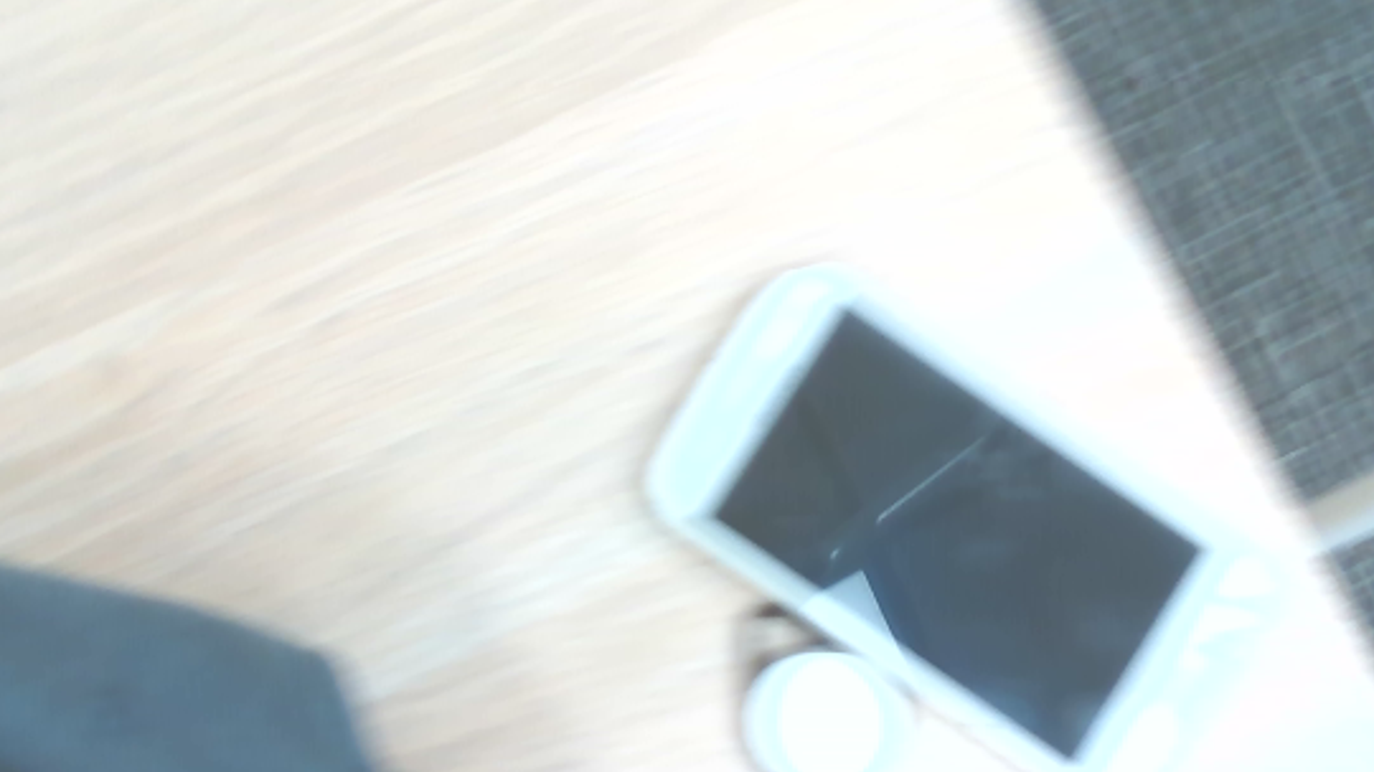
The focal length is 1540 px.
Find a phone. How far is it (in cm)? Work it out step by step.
Pixel: (1060, 600)
Endpoints: (708, 364), (1209, 698)
Apparent size = √((1209 − 708)² + (698 − 364)²) = 602 px
Real size ≈ 13.4 cm
Depth = focal length × real size ÷ apparent size = 1540 × 13.4 ÷ 602 = 34.3 cm
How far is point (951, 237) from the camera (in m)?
0.35
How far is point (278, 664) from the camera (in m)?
0.29
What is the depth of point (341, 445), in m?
0.33
